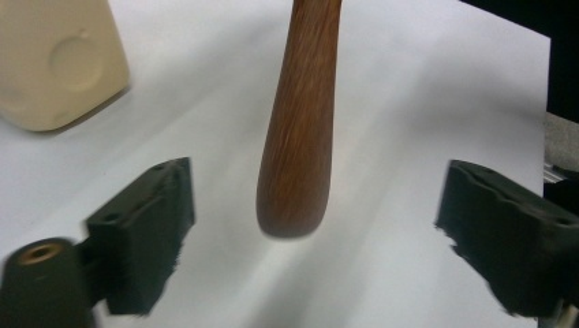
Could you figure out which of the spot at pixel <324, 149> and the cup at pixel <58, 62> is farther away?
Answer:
The cup at pixel <58, 62>
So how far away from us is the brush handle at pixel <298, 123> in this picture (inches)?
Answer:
Approximately 3.5 inches
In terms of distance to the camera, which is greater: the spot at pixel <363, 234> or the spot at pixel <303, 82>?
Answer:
The spot at pixel <363, 234>
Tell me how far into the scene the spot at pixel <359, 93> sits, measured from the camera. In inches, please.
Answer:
Approximately 10.5 inches
